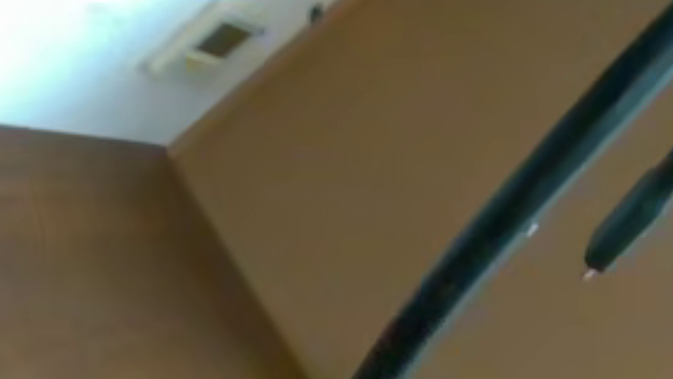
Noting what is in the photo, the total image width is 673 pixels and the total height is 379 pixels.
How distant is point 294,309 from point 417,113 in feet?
1.07

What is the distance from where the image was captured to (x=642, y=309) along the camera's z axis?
955 millimetres

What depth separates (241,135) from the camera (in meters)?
1.18

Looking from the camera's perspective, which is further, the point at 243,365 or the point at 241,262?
the point at 241,262

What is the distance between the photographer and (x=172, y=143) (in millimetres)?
1209

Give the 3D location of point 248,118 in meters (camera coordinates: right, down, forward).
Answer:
(-0.129, -0.103, 1.171)

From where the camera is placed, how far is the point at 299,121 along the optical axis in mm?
1141

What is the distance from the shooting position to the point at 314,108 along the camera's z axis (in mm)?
1133

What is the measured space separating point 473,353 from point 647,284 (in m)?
0.23

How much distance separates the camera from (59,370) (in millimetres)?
723

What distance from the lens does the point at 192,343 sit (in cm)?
93.2

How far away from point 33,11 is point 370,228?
1.716ft

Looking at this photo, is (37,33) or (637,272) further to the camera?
(637,272)

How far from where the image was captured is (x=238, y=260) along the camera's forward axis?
116.8 cm

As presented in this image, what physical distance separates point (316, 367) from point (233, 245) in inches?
8.52

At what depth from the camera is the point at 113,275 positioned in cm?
88.8

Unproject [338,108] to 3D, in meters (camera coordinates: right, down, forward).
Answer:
(0.004, -0.112, 1.118)

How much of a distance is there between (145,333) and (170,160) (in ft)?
1.26

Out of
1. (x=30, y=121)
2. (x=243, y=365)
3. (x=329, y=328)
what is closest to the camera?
(x=30, y=121)

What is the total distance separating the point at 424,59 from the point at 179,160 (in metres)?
0.40

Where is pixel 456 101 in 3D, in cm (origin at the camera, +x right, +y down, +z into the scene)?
(15.9, -11.6, 105.5)

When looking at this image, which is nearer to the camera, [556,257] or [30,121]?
[30,121]

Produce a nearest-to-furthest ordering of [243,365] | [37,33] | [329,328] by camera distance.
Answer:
[37,33]
[243,365]
[329,328]
